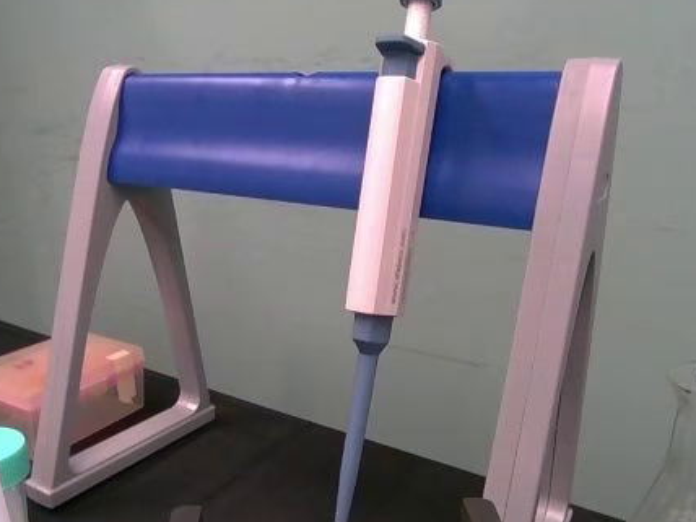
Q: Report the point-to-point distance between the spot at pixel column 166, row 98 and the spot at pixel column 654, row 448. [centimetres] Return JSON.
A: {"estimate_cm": 59.0}
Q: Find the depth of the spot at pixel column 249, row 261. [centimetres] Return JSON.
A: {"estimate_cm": 88.5}
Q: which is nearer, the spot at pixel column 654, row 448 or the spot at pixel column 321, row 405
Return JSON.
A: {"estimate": "spot at pixel column 654, row 448"}
